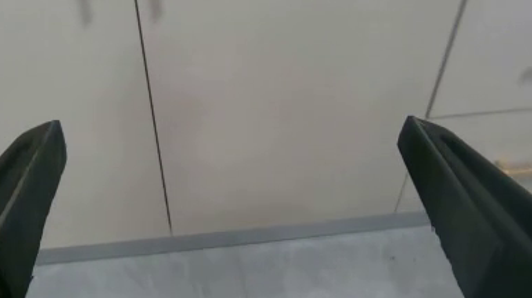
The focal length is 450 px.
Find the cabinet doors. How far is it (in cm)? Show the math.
Pixel: (314, 53)
Edges: (148, 67), (438, 67)
Apparent size = 438 − 148 = 290 px
Actual size ≈ 39.6 cm
Depth = focal length × actual size ÷ apparent size = 450 × 39.6 ÷ 290 = 61.4 cm
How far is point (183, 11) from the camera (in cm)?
53.6
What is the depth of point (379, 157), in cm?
71.9
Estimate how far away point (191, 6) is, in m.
0.533
